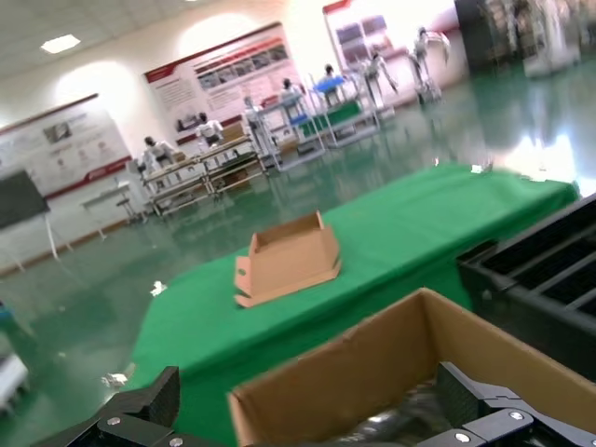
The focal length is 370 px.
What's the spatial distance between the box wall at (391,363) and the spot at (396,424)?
It's about 0.2 feet.
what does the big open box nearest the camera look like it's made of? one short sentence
it looks like it's made of brown cardboard.
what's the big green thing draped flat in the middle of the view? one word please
tablecloth
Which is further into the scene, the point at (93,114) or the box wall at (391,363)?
Probably the point at (93,114).
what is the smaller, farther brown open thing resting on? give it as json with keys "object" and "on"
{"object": "small cardboard box", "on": "green cloth"}
